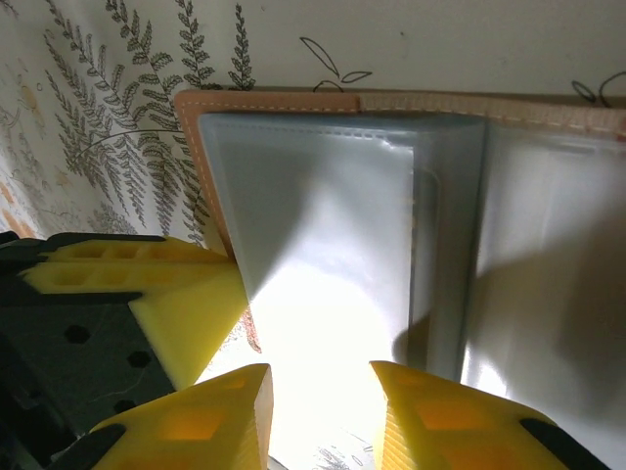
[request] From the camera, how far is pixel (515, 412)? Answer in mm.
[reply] approx. 65 mm
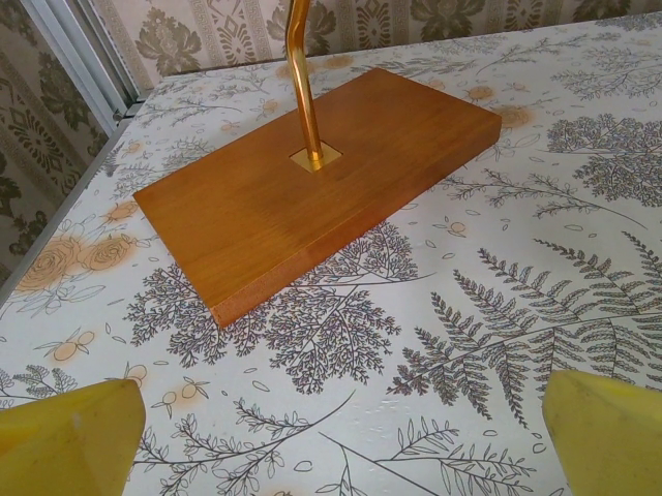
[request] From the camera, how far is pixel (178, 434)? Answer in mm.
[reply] approx. 168 mm
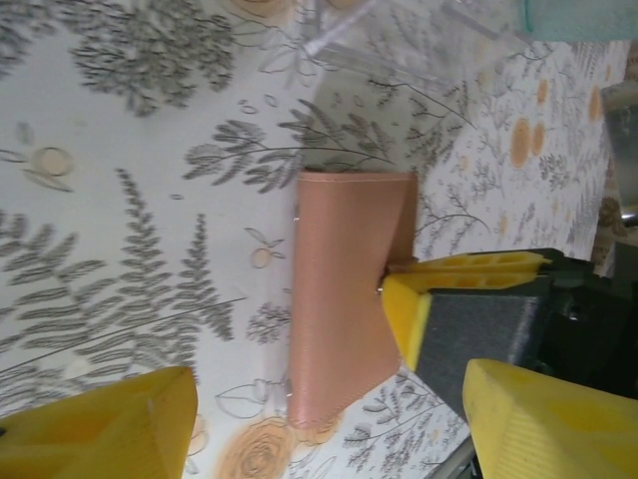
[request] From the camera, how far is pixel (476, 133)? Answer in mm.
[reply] approx. 254 mm
